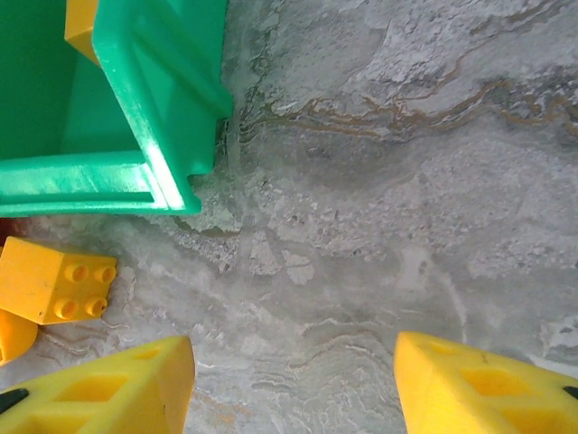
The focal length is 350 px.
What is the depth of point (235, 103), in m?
0.177
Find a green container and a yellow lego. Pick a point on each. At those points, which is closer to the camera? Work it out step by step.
Green container: at (111, 139), depth ≈ 19.3 cm
Yellow lego: at (51, 285), depth ≈ 15.2 cm
Comparison: 15.2 < 19.3
Closer to the camera: yellow lego
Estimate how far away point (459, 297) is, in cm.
13.0
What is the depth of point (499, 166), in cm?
13.4
